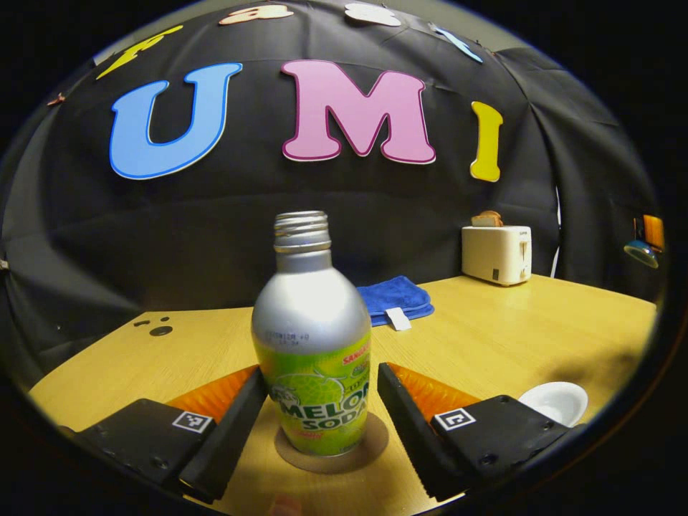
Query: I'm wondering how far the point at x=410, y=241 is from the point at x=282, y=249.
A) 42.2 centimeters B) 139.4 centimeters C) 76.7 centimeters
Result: A)
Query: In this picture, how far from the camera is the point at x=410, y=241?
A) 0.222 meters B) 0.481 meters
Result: B)
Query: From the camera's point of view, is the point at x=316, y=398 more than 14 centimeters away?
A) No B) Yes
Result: A)
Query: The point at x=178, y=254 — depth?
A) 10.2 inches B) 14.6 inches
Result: B)
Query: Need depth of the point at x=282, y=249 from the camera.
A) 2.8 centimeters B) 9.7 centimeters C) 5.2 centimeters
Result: B)
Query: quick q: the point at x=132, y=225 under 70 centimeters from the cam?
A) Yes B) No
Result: A)
